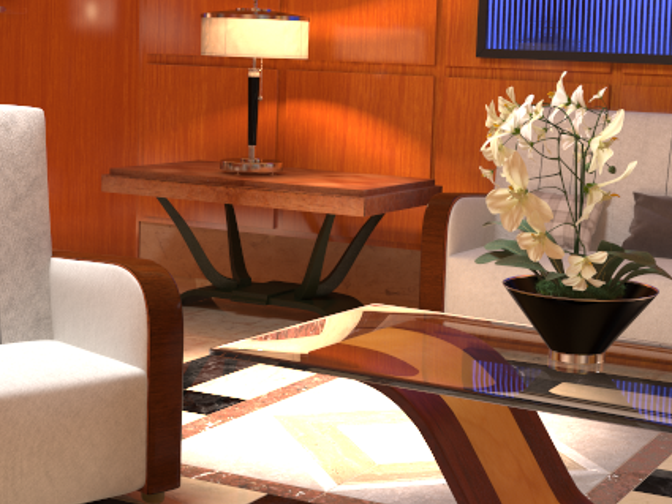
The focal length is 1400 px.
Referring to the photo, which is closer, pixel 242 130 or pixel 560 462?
pixel 560 462

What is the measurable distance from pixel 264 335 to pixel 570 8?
121 inches

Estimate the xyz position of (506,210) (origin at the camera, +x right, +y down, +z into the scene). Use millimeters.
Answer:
(327, -79, 2668)

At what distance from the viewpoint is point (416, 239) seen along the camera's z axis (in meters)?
6.27

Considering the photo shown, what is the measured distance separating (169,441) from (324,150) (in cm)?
314

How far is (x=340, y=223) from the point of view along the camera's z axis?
6448 mm

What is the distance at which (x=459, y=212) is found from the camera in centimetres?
545

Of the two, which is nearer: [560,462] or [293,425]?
[560,462]

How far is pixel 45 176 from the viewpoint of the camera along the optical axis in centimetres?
368

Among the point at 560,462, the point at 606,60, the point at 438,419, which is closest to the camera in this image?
the point at 438,419

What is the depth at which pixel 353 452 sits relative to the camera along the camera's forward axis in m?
4.01

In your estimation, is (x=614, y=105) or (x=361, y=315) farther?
(x=614, y=105)

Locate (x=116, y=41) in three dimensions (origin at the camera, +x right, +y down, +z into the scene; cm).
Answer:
(-116, -111, 740)

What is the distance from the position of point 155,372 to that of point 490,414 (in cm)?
84

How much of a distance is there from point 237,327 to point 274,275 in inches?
39.4

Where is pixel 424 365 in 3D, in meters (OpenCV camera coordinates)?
(0.18, 0.24, 2.92)

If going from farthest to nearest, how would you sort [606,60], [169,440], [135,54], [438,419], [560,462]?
[135,54] → [606,60] → [169,440] → [560,462] → [438,419]

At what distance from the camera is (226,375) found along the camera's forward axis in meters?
4.90

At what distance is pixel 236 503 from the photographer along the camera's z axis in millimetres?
3538

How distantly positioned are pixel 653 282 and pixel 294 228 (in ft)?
6.72

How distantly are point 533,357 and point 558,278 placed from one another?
0.18 metres

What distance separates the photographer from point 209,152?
6749mm

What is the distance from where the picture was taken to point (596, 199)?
8.85ft
